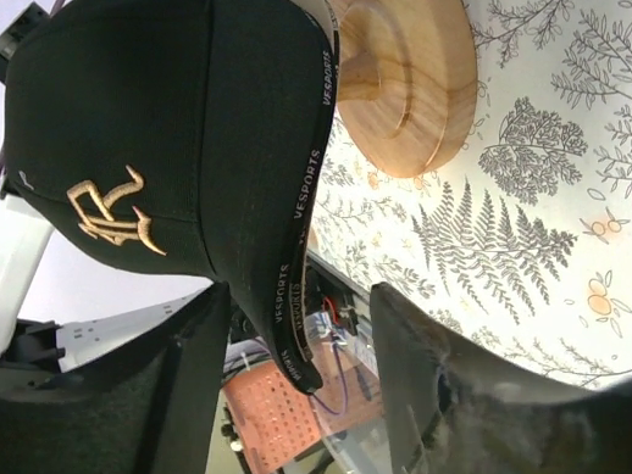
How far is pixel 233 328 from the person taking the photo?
607mm

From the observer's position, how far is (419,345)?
92mm

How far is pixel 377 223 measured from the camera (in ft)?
1.515

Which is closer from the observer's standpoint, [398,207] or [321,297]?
[398,207]

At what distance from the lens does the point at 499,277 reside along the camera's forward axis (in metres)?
0.320

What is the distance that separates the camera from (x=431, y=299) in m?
0.417

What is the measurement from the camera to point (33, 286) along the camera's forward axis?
81.8 centimetres

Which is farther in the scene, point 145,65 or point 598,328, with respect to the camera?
point 598,328

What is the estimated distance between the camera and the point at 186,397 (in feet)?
0.289

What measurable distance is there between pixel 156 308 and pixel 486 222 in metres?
0.443

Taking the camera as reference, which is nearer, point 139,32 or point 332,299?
point 139,32

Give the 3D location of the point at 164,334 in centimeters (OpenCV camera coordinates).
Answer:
(-3.1, 2.0, 9.8)

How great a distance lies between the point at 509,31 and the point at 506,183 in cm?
8.5

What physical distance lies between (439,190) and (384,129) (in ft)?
0.198

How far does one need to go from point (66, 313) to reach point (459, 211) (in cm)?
77.3

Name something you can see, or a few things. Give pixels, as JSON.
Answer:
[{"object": "brim", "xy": [297, 230]}]

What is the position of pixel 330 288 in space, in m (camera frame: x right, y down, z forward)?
(0.018, 0.067, 0.636)

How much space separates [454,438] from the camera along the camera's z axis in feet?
0.218
